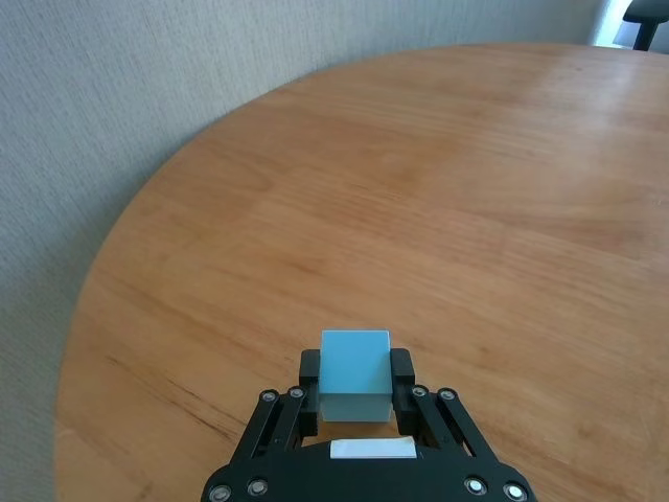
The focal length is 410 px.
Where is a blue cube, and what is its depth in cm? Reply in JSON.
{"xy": [353, 384], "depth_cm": 16.1}
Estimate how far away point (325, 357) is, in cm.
17.1
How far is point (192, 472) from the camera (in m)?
0.178
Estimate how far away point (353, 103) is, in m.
0.393
